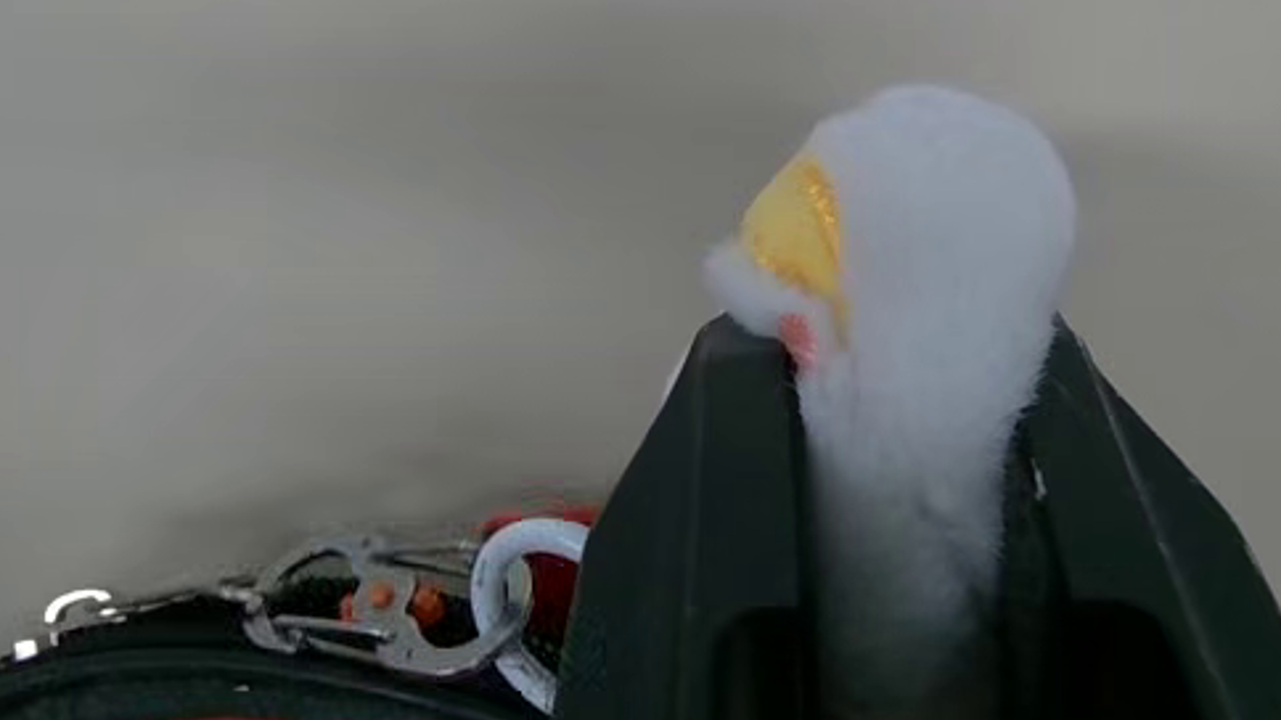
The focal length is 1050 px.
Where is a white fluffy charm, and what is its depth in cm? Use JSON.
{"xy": [901, 252], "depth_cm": 7.1}
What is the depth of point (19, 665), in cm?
12.4
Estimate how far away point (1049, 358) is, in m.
0.074
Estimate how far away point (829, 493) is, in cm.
6.8
